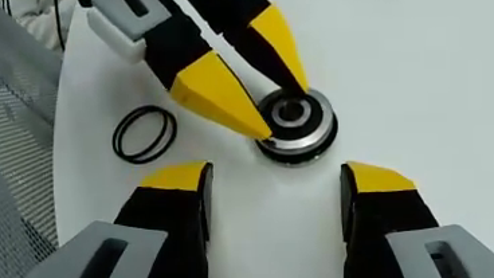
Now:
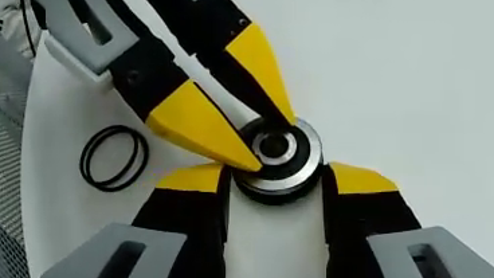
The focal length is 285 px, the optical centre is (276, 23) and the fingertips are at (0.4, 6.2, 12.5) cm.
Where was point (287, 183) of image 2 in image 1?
[302, 143]
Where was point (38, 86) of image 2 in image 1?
[69, 74]
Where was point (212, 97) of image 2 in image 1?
[233, 68]
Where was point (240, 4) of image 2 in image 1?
out of view
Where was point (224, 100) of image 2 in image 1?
[244, 72]
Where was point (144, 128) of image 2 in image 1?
[171, 103]
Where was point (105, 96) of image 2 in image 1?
[136, 68]
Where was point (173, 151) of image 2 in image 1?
[198, 123]
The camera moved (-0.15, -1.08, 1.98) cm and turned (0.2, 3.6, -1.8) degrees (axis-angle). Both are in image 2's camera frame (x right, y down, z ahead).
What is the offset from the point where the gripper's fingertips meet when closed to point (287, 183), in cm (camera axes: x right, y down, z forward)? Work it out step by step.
Match in image 1: (302, 143)
Lens distortion: too large to triangulate
Depth ≈ 10.2 cm
Right of the camera ≈ 0.4 cm
Down from the camera ≈ 6.4 cm
Offset = (right, down, depth) - fingertips = (0.4, 6.4, 10.2) - (0.4, 6.2, 12.5) = (0.0, 0.2, -2.3) cm
Would the fingertips close on that exact spot? yes
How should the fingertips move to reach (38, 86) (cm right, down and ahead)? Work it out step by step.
Match in image 1: (69, 74)
Lens distortion: too large to triangulate
Depth ≈ 18.6 cm
Right of the camera ≈ -21.5 cm
Down from the camera ≈ 5.7 cm
Offset = (right, down, depth) - fingertips = (-21.5, 5.7, 18.6) - (0.4, 6.2, 12.5) = (-21.9, -0.5, 6.1) cm
Would the fingertips close on that exact spot? no
